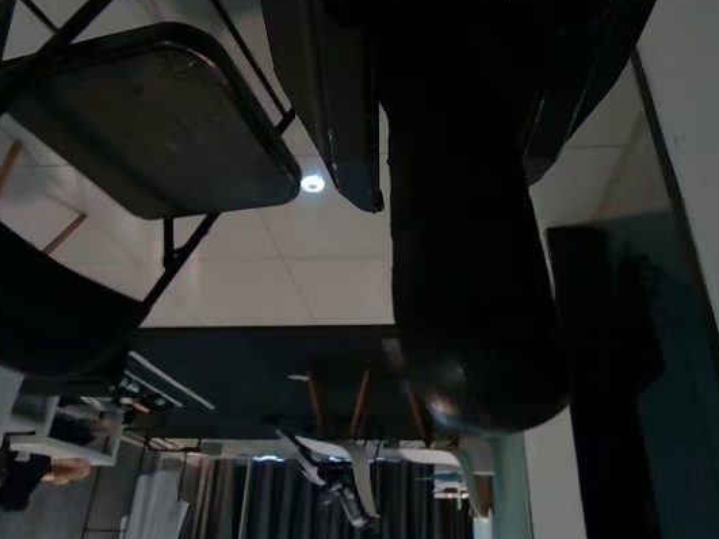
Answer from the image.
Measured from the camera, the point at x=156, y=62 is 27.7 inches away.
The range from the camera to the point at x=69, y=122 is 32.3 inches.
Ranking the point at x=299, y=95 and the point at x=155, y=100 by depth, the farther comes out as the point at x=155, y=100.
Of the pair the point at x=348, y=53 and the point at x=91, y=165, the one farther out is the point at x=91, y=165.
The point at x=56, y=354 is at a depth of 34.2 inches.
